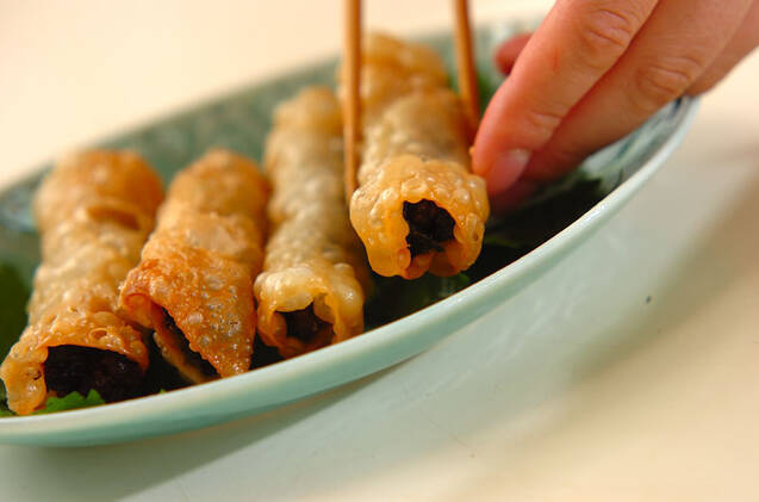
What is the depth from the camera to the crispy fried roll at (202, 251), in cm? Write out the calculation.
Edge pixels: (218, 149), (194, 382)
Real size parallel to the image plane ≈ 4.9 cm
Size in the image = sqrt((218 - 194)^2 + (382 - 149)^2) = 234 px
Focal length ≈ 3770 px
Depth = focal length * real size / size in the image = 3770 * 4.9 / 234 = 78.9 cm
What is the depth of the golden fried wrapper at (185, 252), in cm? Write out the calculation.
Edge pixels: (218, 149), (194, 383)
Real size parallel to the image plane ≈ 4.9 cm
Size in the image = sqrt((218 - 194)^2 + (383 - 149)^2) = 235 px
Depth = focal length * real size / size in the image = 3770 * 4.9 / 235 = 78.6 cm
